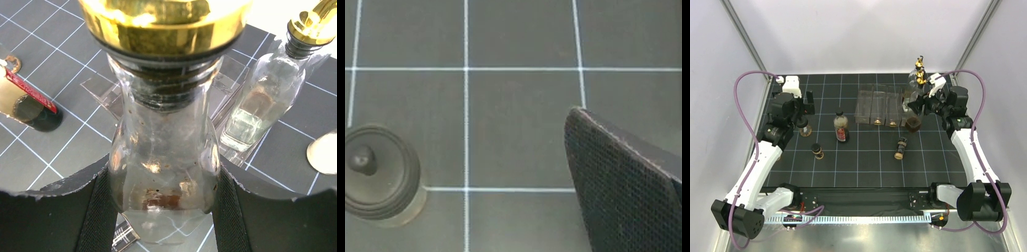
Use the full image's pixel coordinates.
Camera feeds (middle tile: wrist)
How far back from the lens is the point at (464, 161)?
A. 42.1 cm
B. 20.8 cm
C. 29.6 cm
A. 42.1 cm

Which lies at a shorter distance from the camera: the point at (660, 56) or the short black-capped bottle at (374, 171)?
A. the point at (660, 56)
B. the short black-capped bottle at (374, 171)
B. the short black-capped bottle at (374, 171)

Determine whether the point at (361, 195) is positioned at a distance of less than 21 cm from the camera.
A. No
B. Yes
A. No

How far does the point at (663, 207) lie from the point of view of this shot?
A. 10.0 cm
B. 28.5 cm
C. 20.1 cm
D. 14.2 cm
A. 10.0 cm

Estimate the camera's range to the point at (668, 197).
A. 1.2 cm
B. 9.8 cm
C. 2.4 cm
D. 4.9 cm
B. 9.8 cm

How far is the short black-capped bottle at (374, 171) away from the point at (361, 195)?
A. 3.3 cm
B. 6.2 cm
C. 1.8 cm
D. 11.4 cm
C. 1.8 cm

